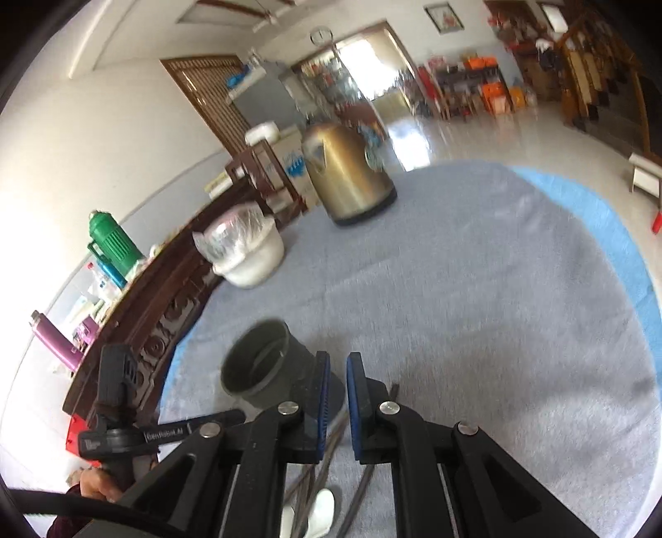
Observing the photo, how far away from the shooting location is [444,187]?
0.445m

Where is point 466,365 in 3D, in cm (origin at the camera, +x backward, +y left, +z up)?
(-20.7, -12.3, -6.9)

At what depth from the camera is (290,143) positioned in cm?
199.6

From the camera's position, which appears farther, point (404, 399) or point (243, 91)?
point (243, 91)

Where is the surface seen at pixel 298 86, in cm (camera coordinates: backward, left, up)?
(-240.1, 44.7, 256.8)

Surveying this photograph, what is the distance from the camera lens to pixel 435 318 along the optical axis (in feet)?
0.862

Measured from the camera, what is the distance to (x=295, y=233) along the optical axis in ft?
2.116

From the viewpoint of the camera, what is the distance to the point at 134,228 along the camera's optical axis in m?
1.260

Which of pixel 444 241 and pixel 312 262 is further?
pixel 312 262

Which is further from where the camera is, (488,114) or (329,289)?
(488,114)

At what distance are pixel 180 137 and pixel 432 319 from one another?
2418 millimetres

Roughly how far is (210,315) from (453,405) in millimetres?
566

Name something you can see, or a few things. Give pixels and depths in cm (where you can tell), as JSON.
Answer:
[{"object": "chopsticks", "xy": [326, 459]}, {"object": "table", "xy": [475, 298], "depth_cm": 24.9}, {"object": "dark carved wooden rail", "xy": [157, 298], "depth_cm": 54.1}]

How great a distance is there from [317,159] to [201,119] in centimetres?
237.8

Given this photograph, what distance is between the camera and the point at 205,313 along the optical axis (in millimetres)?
600

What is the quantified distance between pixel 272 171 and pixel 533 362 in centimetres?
171.4

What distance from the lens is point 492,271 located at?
0.847ft

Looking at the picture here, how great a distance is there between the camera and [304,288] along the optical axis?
0.439 m
